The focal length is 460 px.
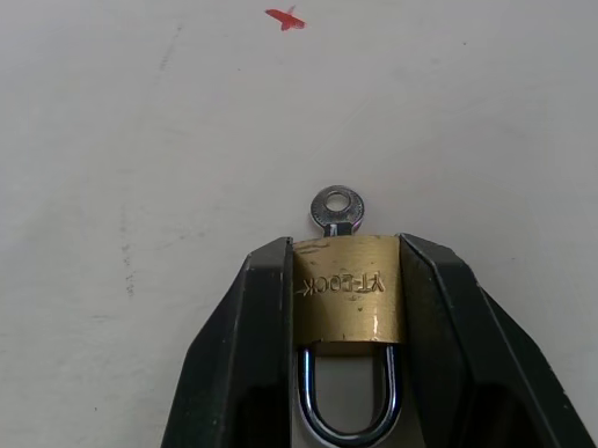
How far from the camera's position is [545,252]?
4.08 inches

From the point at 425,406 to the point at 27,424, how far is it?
0.256 ft

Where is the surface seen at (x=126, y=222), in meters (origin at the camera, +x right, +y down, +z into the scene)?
(-0.043, 0.000, 0.114)

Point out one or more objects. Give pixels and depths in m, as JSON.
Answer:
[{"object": "brass padlock", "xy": [347, 299], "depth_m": 0.092}, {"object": "silvery shackle", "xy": [349, 408], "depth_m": 0.093}, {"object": "key", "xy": [337, 207], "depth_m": 0.111}]

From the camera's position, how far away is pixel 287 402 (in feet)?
0.213

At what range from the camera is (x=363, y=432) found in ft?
0.282

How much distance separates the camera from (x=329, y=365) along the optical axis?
0.322ft

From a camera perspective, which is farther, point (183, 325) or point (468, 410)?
point (183, 325)

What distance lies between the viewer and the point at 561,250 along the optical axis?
10.4 cm

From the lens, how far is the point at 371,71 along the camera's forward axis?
13.8 cm

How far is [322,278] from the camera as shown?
3.75 inches

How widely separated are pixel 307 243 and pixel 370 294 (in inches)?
0.72

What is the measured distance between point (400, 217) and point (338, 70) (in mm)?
56

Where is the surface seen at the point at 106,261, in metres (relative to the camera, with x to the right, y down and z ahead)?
(-0.046, 0.009, 0.109)

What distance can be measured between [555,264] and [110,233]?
10.5 centimetres

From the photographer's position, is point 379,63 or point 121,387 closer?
point 121,387

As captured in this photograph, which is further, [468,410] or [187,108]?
[187,108]

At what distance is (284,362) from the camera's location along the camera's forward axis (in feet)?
0.212
